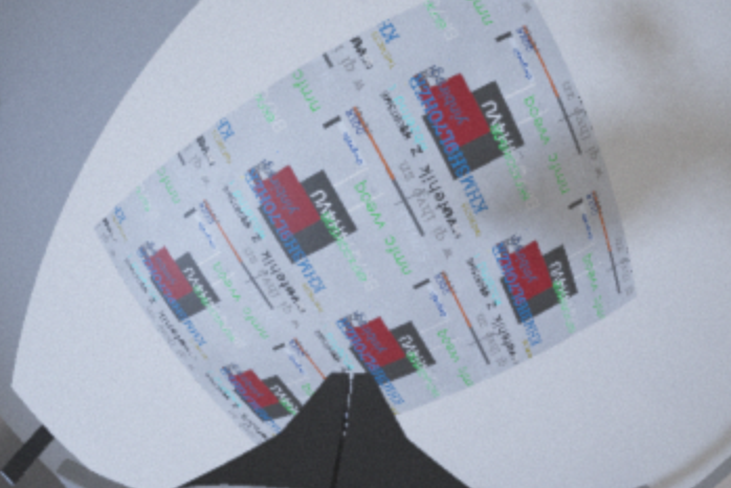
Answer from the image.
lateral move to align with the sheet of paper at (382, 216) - right by 0.3 inches
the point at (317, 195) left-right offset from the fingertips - left by 0.9 inches
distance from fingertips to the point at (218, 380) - 6.5 inches
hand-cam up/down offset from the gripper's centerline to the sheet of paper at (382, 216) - up by 1.0 inches
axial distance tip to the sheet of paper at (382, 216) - 3.5 inches
